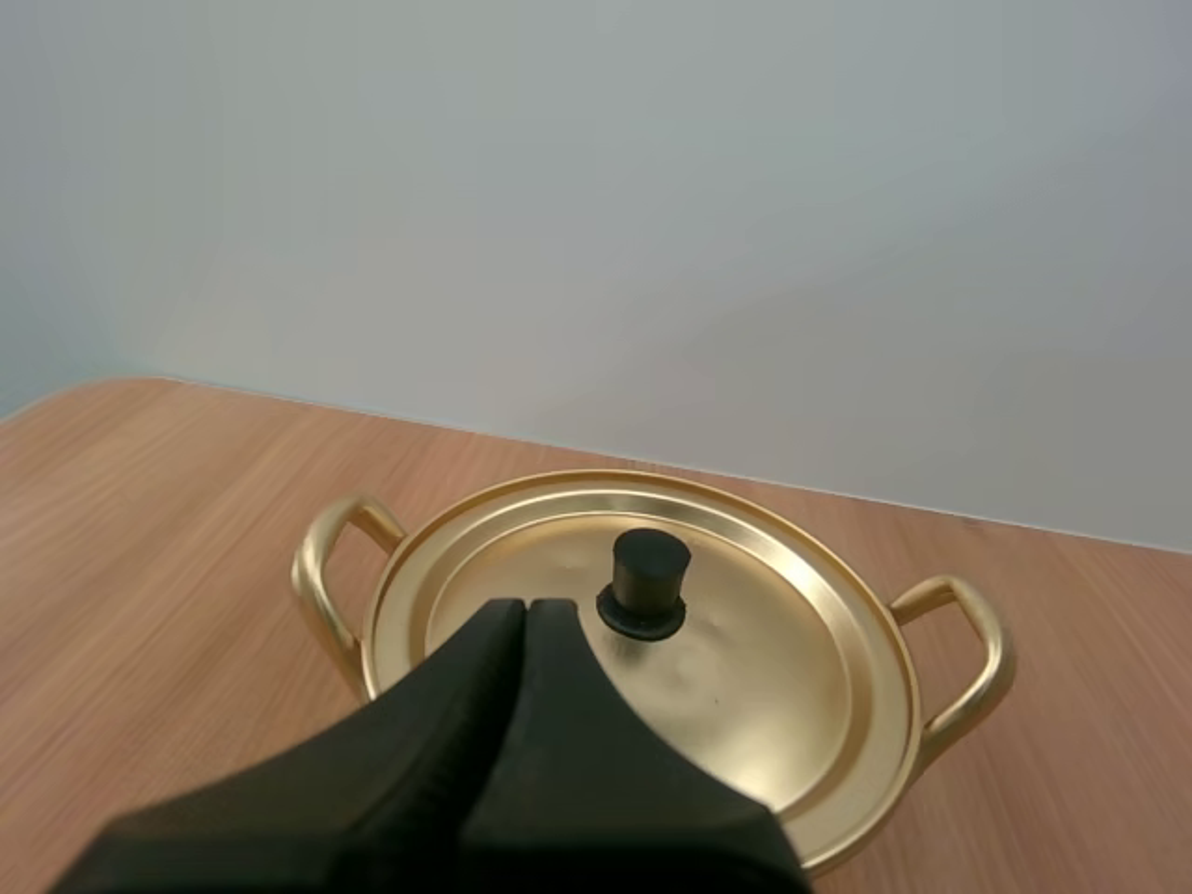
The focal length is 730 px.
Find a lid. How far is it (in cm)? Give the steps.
Pixel: (785, 690)
Opposite edges: (411, 538), (916, 739)
Size in the image = √((916 - 411)² + (739 - 538)²) = 544 px
Real size ≈ 16.7 cm
Distance = focal length · real size / size in the image = 730 · 16.7 / 544 = 22.4 cm
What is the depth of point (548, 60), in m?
0.34
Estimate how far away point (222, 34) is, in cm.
34.8
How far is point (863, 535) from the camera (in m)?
0.41
